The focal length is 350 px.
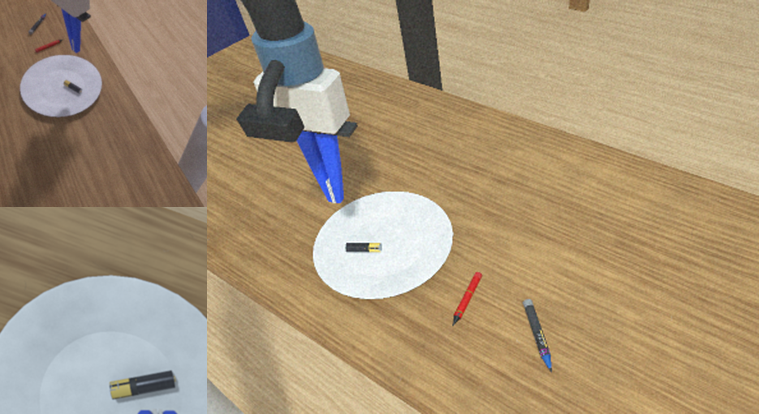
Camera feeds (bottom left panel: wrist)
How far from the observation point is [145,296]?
26.0 cm

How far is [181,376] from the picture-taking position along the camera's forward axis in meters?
0.27

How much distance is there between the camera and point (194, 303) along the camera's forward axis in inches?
10.66

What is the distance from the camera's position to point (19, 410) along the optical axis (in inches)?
10.98

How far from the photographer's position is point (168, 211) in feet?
0.88
